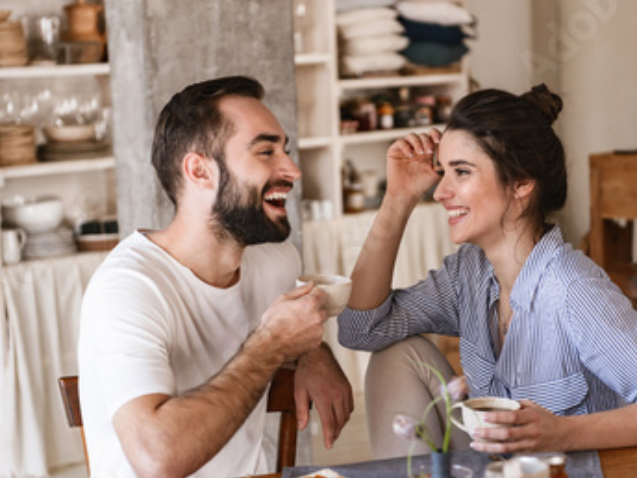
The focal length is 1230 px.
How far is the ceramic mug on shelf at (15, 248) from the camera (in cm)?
466.4
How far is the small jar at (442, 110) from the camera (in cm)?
608.6
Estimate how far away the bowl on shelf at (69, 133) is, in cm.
480.9
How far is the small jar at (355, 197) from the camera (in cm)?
577.3
